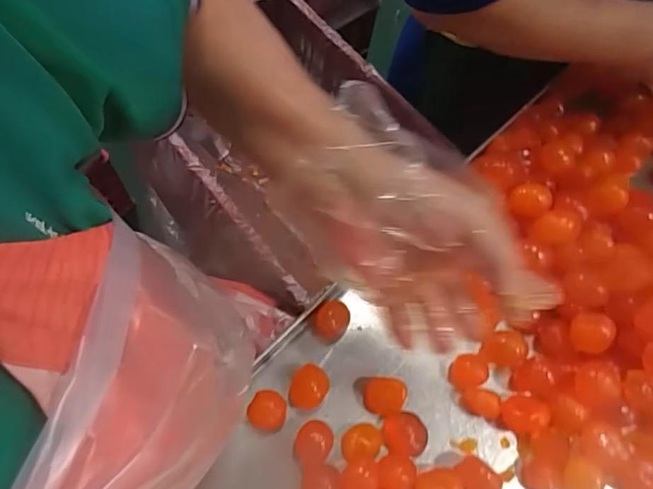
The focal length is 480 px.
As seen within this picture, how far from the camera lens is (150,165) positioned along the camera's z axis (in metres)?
0.682

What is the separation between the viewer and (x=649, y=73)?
1.436 feet

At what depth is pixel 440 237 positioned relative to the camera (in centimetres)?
24.4

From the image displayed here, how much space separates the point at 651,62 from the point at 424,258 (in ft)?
1.033

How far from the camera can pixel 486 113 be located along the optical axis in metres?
0.693

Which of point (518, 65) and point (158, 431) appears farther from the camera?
point (518, 65)

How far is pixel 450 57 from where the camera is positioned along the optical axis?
0.630 meters

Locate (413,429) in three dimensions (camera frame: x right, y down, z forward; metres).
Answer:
(0.067, 0.144, 0.377)

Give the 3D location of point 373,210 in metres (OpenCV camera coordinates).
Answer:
(0.023, -0.017, 0.242)

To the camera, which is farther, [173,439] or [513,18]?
[513,18]

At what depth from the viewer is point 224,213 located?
23.60 inches

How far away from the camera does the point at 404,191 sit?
23.5 centimetres

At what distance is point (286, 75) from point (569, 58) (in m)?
0.309

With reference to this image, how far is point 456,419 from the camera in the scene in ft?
1.294

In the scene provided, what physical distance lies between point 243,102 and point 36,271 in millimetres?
152

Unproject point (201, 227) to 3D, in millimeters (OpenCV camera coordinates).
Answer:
(-164, -23, 626)

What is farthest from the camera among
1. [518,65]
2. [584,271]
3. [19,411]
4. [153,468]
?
[518,65]

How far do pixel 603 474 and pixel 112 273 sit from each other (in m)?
0.380

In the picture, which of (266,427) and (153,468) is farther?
(266,427)

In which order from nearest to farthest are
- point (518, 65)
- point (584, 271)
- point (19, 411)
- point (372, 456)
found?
1. point (19, 411)
2. point (372, 456)
3. point (584, 271)
4. point (518, 65)

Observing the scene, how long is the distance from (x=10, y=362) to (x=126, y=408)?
0.056 m

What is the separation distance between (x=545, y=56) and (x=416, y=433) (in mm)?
360

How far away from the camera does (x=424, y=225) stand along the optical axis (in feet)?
0.792
